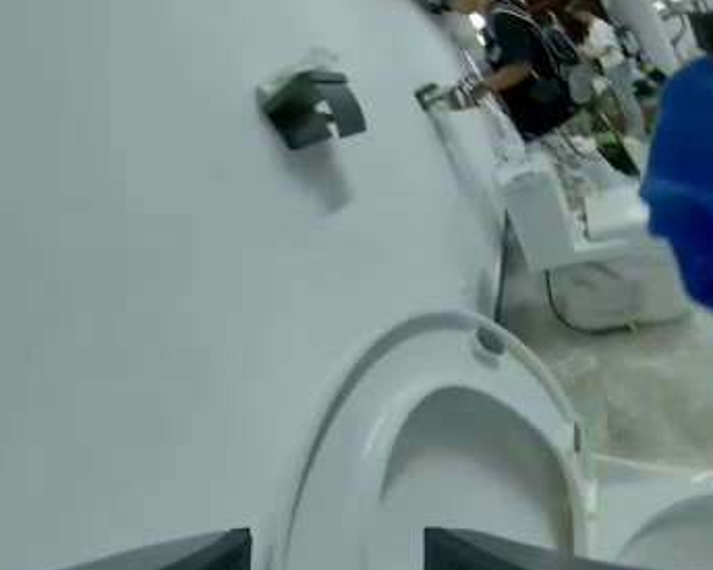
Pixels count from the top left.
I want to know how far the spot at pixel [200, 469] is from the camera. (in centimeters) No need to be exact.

27 centimeters or so.

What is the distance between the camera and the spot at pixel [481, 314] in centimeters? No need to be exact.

I'd say 121 centimeters.

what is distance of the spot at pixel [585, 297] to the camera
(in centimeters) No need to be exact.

It's 109 centimeters away.

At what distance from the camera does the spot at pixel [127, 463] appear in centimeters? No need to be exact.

Estimated at 22 centimeters.

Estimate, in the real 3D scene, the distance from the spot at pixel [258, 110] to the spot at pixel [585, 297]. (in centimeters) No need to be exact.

123 centimeters

